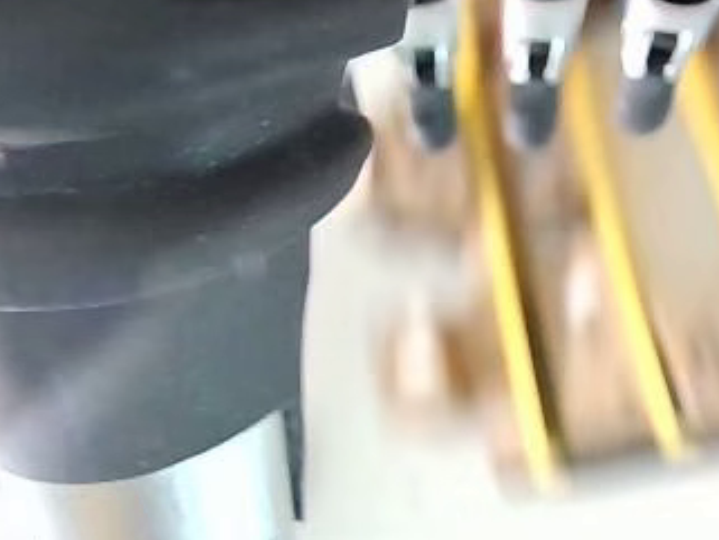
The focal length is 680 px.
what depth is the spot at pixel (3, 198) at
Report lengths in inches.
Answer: 2.8
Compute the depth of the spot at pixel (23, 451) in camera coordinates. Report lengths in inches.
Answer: 3.7
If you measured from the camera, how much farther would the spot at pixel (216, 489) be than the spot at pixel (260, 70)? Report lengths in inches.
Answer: 1.1
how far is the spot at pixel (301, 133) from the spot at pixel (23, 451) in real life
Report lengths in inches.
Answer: 2.1
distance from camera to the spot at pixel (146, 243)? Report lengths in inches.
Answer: 3.1
